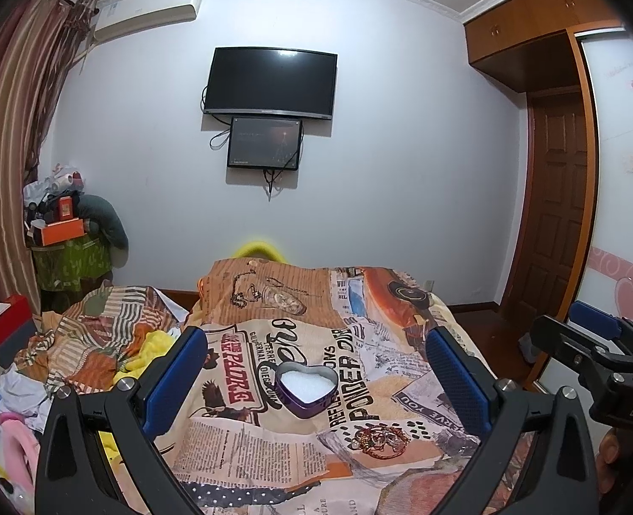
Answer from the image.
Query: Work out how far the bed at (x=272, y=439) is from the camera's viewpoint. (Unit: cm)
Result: Approximately 27.3 cm
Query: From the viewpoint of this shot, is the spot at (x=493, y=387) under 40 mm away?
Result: Nope
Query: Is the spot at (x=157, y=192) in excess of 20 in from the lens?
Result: Yep
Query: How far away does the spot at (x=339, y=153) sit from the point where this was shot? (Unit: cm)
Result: Approximately 145.4 cm
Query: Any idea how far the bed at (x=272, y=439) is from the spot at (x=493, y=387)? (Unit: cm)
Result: Approximately 30.5 cm
